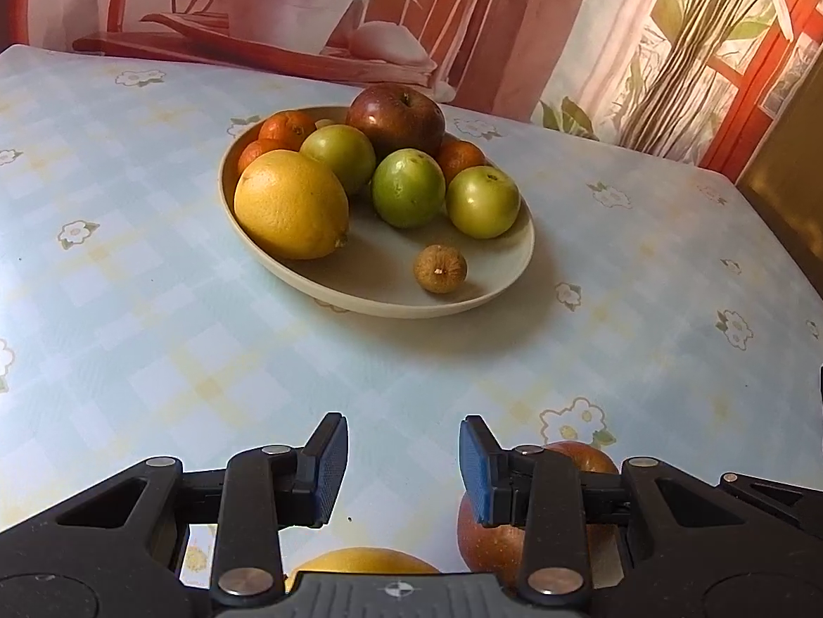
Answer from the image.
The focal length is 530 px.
The small brown fruit at [439, 265] is roughly 2.7 cm across.
The width across the large yellow citrus fruit at [291, 205] works out to 5.7 cm.
Measured from the camera, the beige bowl is 28.2 cm away.
The red apple at [397, 116] appears at a camera distance of 31.5 cm.
The beige bowl at [366, 278] and the small brown fruit at [439, 265] sit about 4.0 cm from each other.
